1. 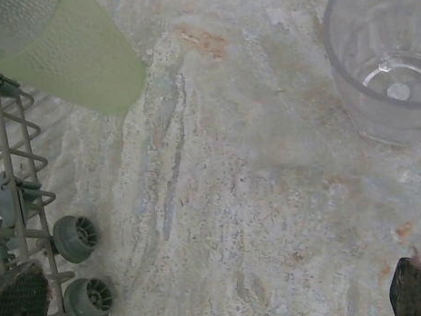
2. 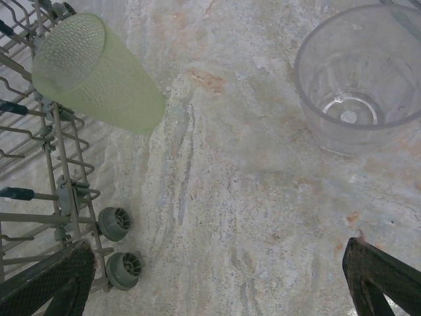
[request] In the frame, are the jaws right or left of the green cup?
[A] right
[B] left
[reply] A
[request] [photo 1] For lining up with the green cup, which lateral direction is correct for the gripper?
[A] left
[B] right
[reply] A
